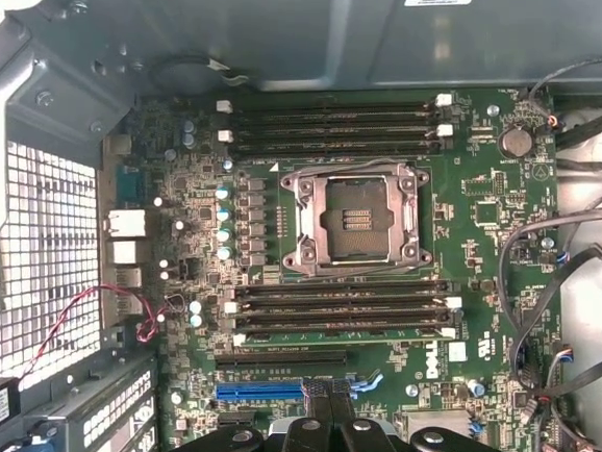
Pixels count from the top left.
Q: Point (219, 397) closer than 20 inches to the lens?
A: yep
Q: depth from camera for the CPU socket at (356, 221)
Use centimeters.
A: 28.7
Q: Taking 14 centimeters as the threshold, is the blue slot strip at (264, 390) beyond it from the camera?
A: yep
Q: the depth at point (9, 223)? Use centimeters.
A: 17.9
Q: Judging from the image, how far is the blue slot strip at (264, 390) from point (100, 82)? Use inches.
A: 8.3
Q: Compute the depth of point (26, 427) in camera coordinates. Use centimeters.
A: 17.9
